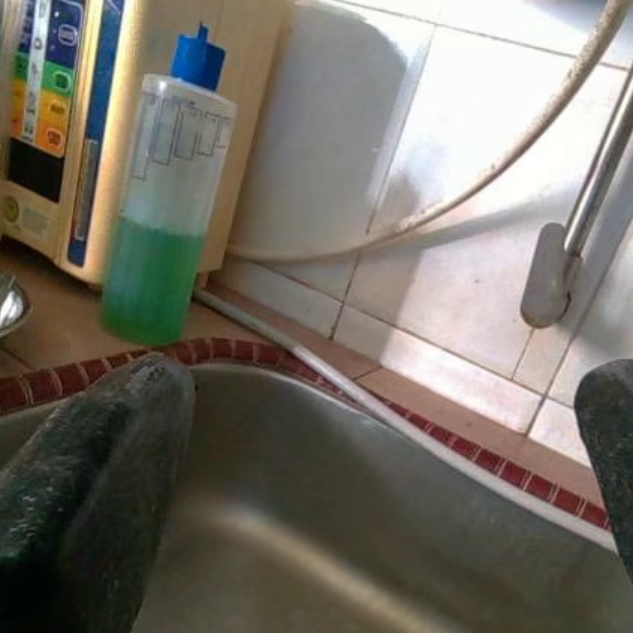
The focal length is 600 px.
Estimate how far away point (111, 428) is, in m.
0.072
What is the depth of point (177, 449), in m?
0.093
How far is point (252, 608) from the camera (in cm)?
42.7
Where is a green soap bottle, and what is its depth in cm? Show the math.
Location: (186, 120)
Edges: (129, 176), (214, 193)
Span in pixels = √((214 − 129)² + (193 − 176)²) = 87 px
Physical span ≈ 5.4 cm
Depth = focal length × physical span ÷ span in pixels = 600 × 5.4 ÷ 87 = 37.2 cm
